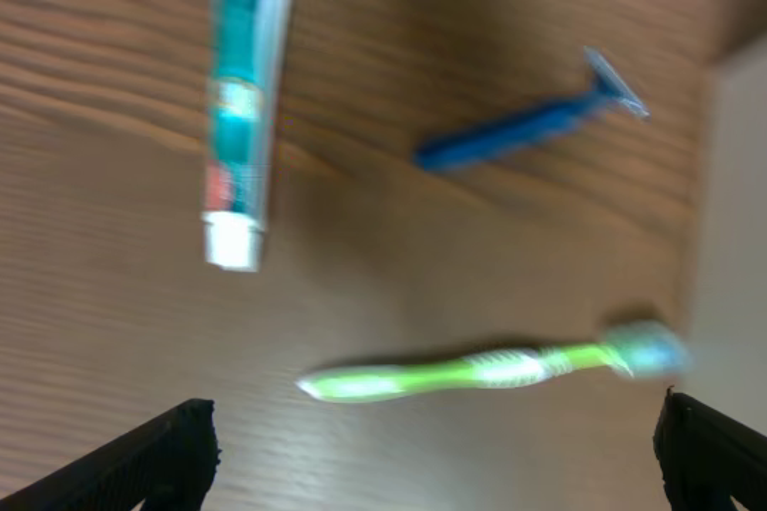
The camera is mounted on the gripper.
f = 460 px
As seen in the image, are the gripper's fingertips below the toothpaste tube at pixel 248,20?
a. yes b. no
a. yes
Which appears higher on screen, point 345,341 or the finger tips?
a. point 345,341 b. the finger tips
a. point 345,341
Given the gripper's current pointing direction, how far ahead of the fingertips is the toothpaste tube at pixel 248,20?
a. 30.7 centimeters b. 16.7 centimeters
b. 16.7 centimeters
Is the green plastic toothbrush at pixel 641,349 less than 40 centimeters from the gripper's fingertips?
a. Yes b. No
a. Yes
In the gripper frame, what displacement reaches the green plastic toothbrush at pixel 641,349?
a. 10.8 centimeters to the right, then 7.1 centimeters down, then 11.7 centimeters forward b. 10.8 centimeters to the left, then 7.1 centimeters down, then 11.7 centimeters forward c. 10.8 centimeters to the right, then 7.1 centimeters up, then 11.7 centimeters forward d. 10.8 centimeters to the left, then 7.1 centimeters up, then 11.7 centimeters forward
a. 10.8 centimeters to the right, then 7.1 centimeters down, then 11.7 centimeters forward
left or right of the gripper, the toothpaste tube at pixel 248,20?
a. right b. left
b. left
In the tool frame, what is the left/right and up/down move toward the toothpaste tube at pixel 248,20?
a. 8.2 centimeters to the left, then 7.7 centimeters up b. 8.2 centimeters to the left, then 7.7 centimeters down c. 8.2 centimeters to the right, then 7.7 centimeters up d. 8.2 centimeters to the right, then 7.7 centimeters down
a. 8.2 centimeters to the left, then 7.7 centimeters up
